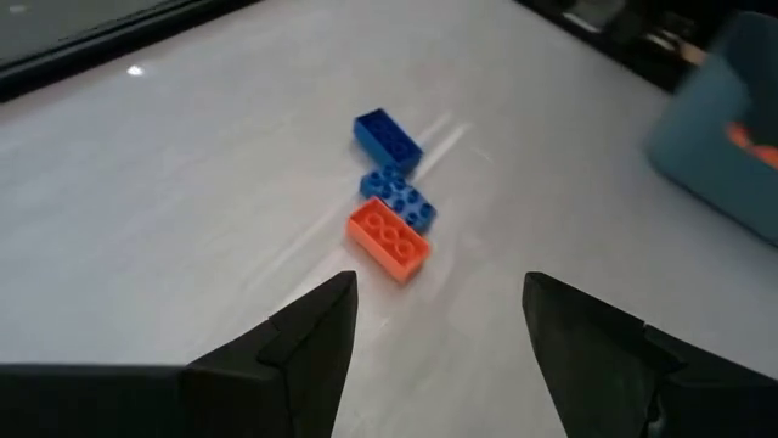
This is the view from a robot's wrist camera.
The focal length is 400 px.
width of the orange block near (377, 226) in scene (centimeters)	3.7
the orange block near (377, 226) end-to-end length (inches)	2.6
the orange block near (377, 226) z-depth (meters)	0.307
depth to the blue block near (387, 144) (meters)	0.358
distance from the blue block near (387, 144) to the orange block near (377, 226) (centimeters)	9.0
